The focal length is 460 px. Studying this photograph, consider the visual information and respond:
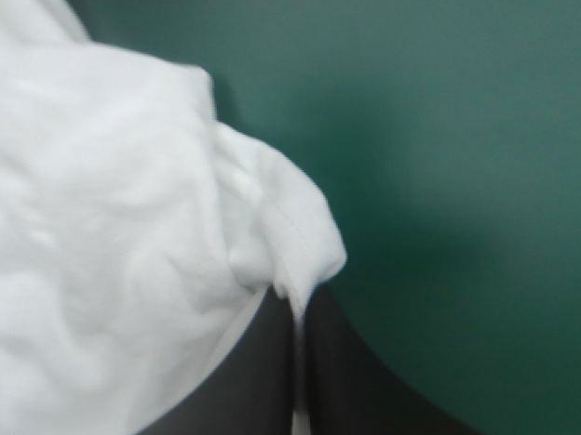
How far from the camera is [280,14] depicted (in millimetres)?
140

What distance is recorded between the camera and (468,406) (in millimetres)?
169

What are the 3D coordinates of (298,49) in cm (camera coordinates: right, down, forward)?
(0.2, -5.3, 14.2)

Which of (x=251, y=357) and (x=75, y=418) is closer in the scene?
(x=251, y=357)

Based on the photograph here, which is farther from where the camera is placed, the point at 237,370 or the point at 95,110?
the point at 95,110

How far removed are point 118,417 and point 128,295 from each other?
46mm

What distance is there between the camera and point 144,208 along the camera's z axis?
0.150m

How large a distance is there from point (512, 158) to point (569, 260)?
3.9 cm

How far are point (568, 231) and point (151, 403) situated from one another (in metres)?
0.151

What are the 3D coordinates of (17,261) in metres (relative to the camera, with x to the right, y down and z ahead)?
(-0.094, 0.015, 0.161)

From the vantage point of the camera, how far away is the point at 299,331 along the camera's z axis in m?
0.109

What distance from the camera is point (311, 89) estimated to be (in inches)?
5.74

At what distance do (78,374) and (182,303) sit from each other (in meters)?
0.049

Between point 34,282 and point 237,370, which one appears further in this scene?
point 34,282

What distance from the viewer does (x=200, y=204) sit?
5.69 inches

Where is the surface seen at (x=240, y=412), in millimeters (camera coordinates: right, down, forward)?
(-7, 28, 67)

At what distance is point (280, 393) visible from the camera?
7.3 cm

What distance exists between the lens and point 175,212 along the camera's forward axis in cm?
14.8

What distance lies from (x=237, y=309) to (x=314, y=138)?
61 millimetres

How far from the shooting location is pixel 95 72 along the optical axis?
148 millimetres
